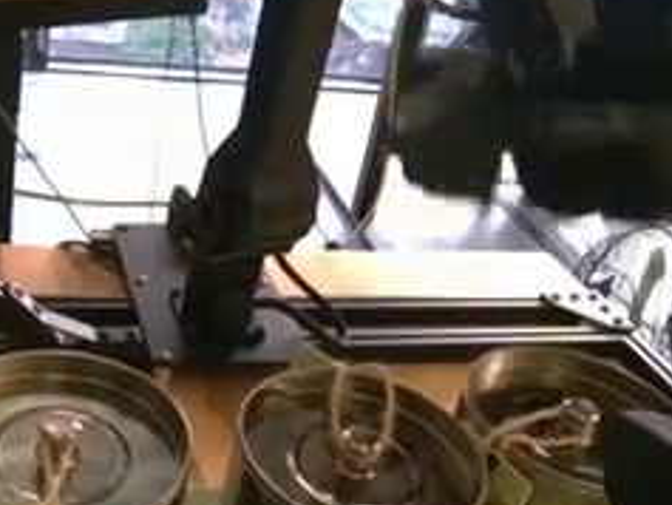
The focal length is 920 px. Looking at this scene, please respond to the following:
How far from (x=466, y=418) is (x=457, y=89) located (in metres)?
0.117

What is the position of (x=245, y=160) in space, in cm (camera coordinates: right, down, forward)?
(-6.3, -6.2, 62.4)

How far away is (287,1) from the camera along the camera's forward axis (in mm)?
574

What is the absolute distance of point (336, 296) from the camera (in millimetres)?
798

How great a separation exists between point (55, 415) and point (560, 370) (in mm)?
187

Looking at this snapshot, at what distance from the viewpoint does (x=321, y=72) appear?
60.7 centimetres

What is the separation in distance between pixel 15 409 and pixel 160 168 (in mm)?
2644

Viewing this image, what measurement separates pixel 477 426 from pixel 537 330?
0.544m

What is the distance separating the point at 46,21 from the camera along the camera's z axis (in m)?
1.040

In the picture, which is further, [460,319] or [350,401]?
[460,319]

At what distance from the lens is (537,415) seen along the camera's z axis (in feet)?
1.026

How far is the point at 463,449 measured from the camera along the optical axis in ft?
0.983

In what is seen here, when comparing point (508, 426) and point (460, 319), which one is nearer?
point (508, 426)

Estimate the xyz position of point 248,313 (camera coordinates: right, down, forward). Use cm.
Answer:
(-6.9, 4.7, 69.9)

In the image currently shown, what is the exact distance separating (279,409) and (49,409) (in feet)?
0.260

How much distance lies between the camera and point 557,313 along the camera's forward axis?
2.836 feet

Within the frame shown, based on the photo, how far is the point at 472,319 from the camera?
0.829 m

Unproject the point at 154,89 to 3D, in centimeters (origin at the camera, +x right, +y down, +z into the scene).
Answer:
(-69.8, -61.9, 346.3)

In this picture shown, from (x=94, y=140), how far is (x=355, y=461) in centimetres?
281.5

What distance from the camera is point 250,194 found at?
62.5 centimetres
